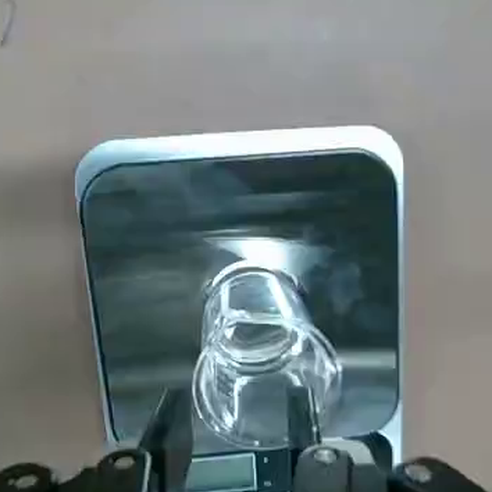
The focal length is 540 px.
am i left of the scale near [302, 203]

Yes

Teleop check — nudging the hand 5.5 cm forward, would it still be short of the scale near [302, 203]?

Yes

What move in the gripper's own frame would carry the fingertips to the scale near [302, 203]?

2.2 cm right, 5.1 cm up, 9.7 cm forward

